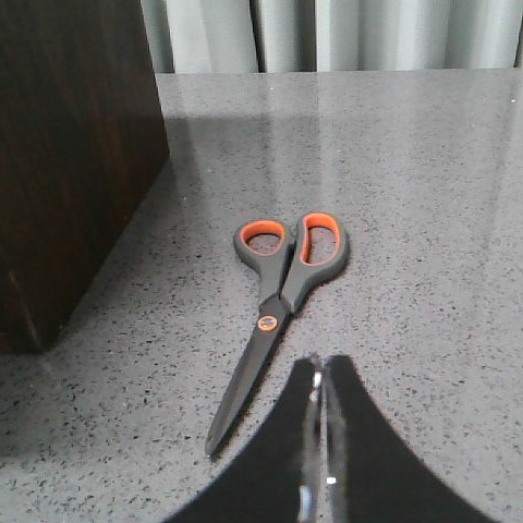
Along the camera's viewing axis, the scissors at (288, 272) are 338 millimetres out.
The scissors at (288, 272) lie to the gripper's left.
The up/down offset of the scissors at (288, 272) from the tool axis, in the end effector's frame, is 61 millimetres down.
